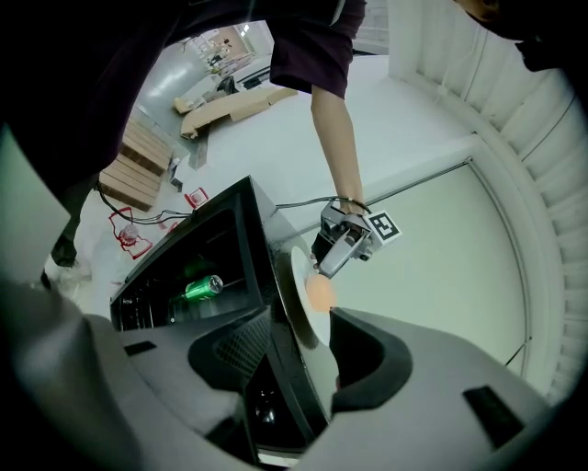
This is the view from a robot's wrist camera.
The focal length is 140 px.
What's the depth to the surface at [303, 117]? 90.5 cm
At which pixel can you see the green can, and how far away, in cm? [202, 289], 32.6 cm
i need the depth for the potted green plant Not in frame
